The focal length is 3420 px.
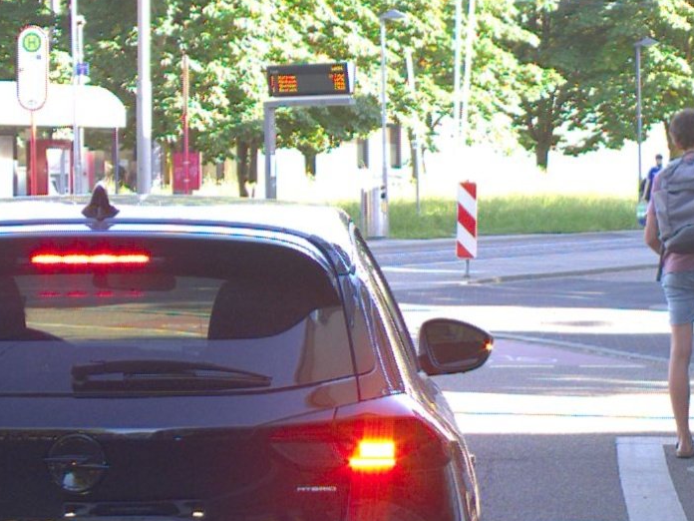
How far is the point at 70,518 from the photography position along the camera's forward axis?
697 cm

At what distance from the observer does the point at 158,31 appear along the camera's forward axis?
249ft

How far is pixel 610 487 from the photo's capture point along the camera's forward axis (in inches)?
652

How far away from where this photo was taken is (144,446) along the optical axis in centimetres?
690

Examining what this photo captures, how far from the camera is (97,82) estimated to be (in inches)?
2465

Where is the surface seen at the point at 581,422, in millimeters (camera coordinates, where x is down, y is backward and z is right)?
(971, -20617, 1414)

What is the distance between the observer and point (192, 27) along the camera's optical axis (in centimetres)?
7551

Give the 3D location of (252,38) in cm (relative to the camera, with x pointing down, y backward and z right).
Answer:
(-497, -7681, -213)

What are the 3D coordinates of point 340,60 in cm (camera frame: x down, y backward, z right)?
(-448, -7695, -15)

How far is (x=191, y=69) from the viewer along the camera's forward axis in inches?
2992

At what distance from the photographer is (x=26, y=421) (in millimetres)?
7063

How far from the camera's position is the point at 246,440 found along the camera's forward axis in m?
6.95
